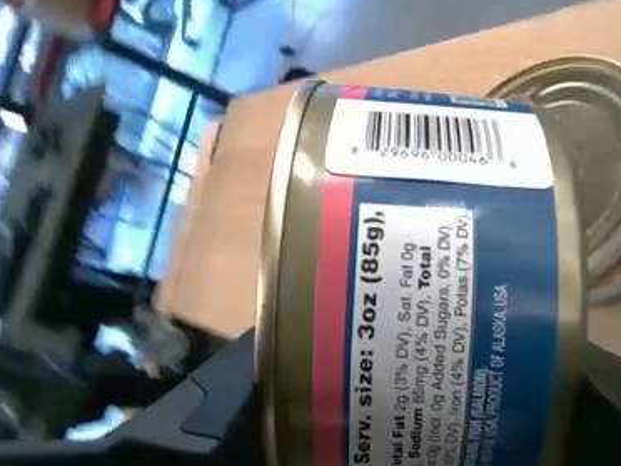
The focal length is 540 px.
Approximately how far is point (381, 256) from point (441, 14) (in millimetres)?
1927

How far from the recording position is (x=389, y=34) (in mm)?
1996

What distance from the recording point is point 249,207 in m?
0.417

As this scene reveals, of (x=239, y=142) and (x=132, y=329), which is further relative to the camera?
(x=132, y=329)

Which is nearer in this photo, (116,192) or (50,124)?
(50,124)

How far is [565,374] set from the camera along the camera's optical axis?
7.1cm

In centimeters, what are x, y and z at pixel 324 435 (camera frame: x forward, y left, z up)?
(7.5, -0.2, -2.8)

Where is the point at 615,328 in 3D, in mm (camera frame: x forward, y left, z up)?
(180, -107, -33)

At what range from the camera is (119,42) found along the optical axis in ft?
8.281

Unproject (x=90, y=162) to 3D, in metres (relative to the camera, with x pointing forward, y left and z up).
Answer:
(0.969, 0.379, 0.122)

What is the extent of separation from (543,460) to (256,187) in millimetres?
359

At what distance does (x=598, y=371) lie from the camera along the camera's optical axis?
2.85 inches

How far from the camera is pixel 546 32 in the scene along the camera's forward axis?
9.57 inches

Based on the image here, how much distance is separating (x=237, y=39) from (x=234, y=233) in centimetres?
291.6

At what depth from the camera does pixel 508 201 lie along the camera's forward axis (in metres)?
0.074

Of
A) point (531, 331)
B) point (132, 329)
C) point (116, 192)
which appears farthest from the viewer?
point (116, 192)

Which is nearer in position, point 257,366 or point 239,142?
point 257,366

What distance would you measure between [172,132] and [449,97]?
10.896 feet

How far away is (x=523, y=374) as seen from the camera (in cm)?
7.0

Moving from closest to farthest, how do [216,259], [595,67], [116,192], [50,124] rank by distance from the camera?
[595,67], [216,259], [50,124], [116,192]

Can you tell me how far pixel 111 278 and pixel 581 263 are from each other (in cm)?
109.7

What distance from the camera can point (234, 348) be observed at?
8.6 centimetres
